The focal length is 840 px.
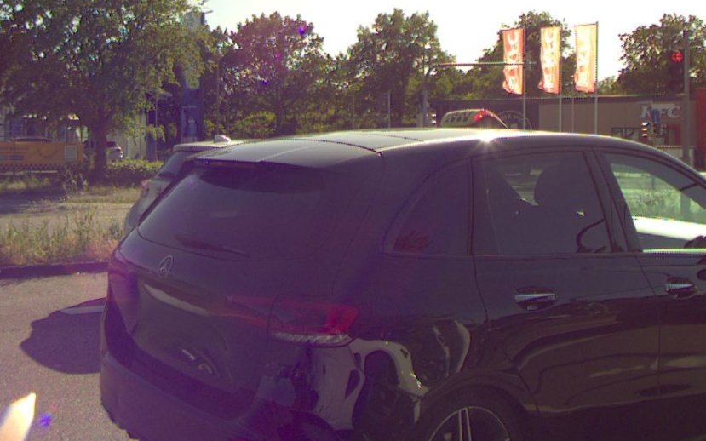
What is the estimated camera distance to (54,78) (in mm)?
25829

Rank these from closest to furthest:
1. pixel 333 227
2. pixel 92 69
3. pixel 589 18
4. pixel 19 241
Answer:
pixel 333 227 < pixel 19 241 < pixel 92 69 < pixel 589 18

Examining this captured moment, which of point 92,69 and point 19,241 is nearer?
point 19,241

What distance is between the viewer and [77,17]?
83.6 ft

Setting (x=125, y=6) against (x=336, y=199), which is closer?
(x=336, y=199)

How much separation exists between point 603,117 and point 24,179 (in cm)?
5723

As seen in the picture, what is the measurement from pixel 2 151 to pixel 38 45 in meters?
4.92

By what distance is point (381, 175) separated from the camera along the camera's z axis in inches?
113

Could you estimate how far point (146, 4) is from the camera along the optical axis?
2635cm

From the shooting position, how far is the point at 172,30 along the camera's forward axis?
26.9m

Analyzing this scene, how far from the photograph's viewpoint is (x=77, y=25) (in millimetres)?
25022

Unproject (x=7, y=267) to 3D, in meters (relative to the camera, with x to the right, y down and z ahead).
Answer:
(-3.55, 0.49, 8.28)

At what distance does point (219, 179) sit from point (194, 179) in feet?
0.70

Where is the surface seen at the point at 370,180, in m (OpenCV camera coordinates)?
(0.05, -0.14, 2.92)

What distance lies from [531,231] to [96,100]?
2504 centimetres

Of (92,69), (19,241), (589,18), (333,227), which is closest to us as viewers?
(333,227)

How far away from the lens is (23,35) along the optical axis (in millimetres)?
23442

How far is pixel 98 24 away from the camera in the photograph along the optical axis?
85.5 feet

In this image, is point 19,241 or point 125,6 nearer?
point 19,241

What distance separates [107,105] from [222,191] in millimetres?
26109

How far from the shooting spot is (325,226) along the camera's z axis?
3.26 metres

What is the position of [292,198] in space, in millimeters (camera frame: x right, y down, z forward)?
(-199, -66, 2712)

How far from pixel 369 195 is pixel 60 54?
90.6ft
